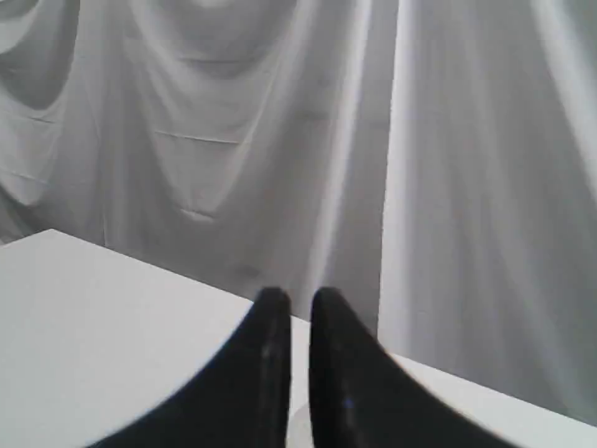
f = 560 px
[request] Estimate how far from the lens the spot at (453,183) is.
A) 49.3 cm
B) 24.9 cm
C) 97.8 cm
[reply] C)
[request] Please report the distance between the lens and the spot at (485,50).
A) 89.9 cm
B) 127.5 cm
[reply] A)
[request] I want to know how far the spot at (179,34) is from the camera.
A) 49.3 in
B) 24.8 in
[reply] A)
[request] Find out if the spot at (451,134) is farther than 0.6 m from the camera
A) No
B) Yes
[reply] B)
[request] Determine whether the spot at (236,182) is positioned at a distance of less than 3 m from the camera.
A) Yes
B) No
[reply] A)
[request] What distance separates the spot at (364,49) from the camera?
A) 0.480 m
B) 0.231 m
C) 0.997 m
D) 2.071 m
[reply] C)
